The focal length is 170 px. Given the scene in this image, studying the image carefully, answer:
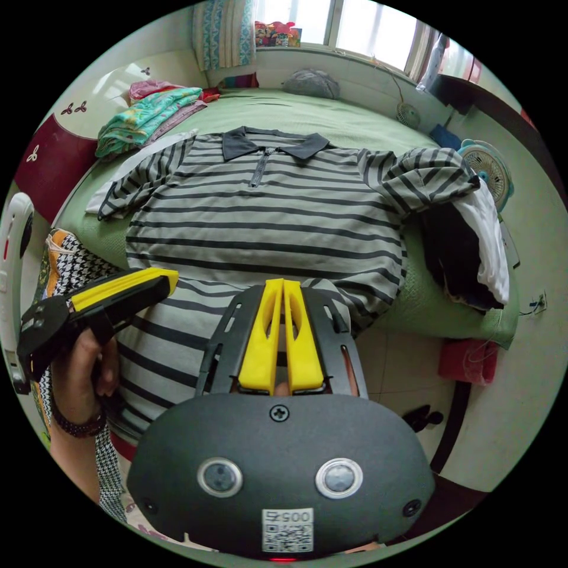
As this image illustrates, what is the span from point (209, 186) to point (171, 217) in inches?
3.76

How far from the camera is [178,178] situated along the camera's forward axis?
27.5cm

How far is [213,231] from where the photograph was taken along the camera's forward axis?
0.248 m

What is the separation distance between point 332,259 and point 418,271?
0.536ft

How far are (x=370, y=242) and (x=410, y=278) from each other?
96 mm

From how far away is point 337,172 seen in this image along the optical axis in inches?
11.28

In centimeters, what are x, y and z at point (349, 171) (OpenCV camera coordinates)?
(13.5, -24.6, 28.6)

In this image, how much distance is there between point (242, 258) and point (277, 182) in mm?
163

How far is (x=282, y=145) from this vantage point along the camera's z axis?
0.322m

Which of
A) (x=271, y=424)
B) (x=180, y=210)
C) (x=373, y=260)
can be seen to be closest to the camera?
(x=271, y=424)

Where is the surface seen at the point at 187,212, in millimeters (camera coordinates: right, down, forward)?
(-184, -141, 257)

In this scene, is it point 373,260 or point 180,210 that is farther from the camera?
point 180,210

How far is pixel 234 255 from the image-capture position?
244mm

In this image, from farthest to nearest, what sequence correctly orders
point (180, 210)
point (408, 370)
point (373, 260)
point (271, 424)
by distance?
point (408, 370) → point (180, 210) → point (373, 260) → point (271, 424)

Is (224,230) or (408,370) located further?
(408,370)

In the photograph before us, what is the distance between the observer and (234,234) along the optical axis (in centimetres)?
24.5

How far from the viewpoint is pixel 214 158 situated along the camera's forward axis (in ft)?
0.956

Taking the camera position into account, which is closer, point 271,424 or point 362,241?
point 271,424

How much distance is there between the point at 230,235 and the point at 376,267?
0.227 metres

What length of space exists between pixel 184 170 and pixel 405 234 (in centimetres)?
48.3

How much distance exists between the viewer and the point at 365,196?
25.4 centimetres

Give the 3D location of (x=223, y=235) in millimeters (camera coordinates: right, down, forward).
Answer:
(-100, -85, 246)

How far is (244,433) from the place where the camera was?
0.126ft
